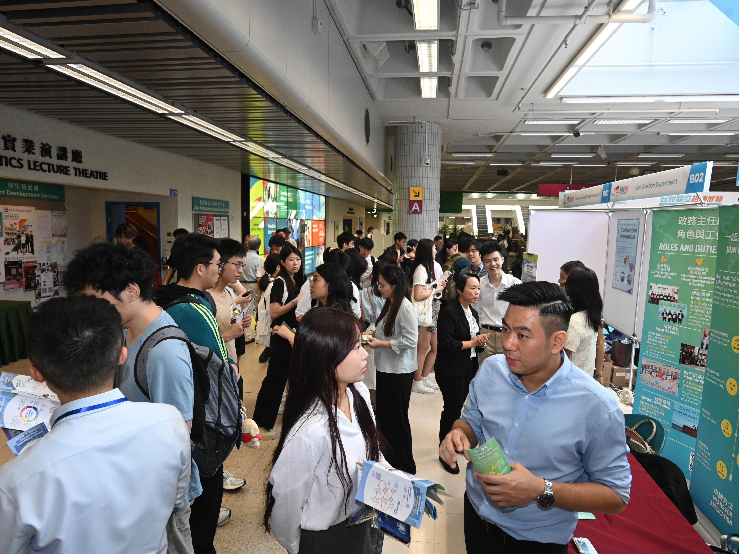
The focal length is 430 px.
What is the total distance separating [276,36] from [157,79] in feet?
3.22

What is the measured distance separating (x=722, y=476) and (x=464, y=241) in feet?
13.6

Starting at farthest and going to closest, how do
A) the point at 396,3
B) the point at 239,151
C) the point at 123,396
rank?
the point at 239,151 > the point at 396,3 > the point at 123,396

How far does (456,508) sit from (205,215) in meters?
7.47

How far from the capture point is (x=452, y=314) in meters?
3.45

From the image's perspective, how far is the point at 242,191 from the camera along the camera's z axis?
10.3m

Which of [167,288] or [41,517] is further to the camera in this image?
[167,288]

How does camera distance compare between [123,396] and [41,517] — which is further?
[123,396]

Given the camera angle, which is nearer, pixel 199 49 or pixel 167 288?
pixel 167 288

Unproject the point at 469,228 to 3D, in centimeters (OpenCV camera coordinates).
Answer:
(641, -312, 2790)

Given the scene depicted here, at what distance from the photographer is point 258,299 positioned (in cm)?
510

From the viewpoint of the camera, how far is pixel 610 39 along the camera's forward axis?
267 inches

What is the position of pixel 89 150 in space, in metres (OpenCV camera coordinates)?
(-3.80, -1.72, 5.92)

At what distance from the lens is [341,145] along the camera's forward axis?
634 centimetres

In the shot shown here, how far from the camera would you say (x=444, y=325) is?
3442 mm

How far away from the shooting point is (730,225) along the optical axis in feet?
9.04

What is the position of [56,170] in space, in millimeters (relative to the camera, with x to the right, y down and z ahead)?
(-3908, -1328, 5455)

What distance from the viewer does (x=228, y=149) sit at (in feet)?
22.1

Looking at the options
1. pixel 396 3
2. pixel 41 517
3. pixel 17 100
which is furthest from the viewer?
pixel 396 3

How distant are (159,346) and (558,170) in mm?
18754

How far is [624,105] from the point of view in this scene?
309 inches

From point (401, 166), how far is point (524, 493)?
8.97m

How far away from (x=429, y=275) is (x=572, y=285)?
1.97m
